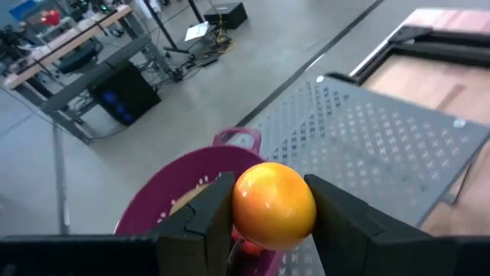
Input: Suppose you trimmed away the left half of the picture. Would most of the purple colander bowl seen at (164,201) remain?
Output: no
Input: Is it false that the purple colander bowl seen at (164,201) sits right of the photo's centre?
Output: yes
